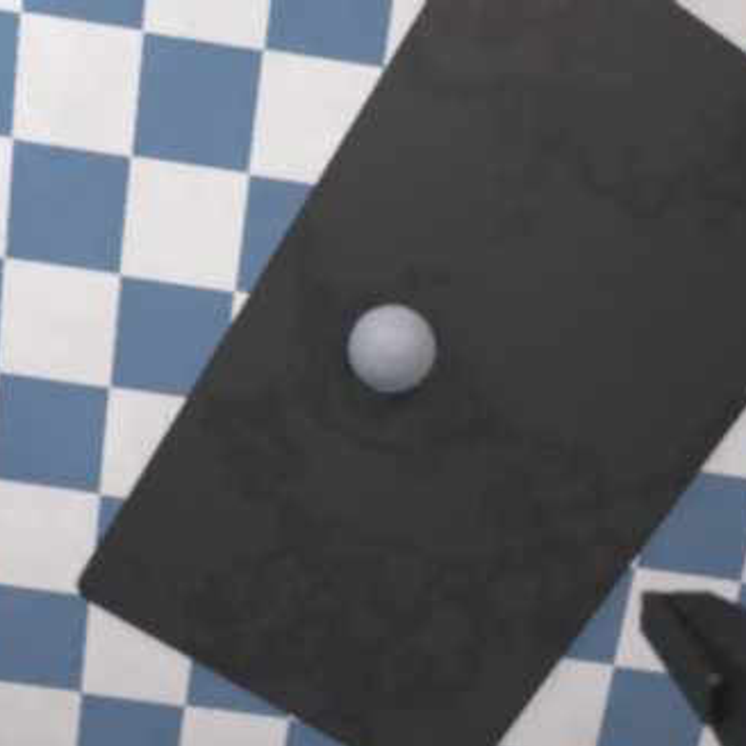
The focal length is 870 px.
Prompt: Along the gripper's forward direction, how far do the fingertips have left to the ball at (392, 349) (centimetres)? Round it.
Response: 29 centimetres

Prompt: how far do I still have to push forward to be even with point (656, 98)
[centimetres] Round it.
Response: 34 centimetres

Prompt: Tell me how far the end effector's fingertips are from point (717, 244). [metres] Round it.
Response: 0.39 metres

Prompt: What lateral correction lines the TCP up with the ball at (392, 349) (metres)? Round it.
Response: 0.02 metres right

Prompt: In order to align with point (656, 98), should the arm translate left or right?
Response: Right

